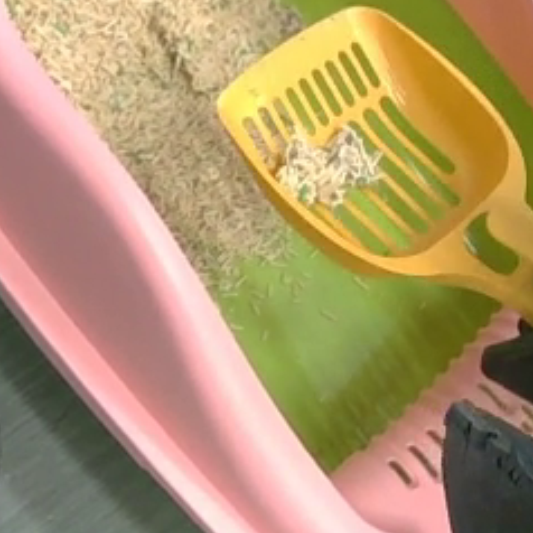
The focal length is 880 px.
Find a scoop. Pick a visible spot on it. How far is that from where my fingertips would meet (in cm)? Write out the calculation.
Where the fingertips would meet: at (217, 421), depth ≈ 14.9 cm
Scoop: at (372, 142), depth ≈ 36.6 cm
Forward = object depth - fingertip depth = 36.6 - 14.9 = 21.7 cm
Right of the fingertips ≈ 6.0 cm
Down from the fingertips ≈ -8.9 cm
Distance = √(forward² + right² + down²) = √(21.7² + 6.0² + (-8.9)²) = 24.2 cm
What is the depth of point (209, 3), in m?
0.473
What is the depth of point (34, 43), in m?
0.414
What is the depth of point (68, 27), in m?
0.427
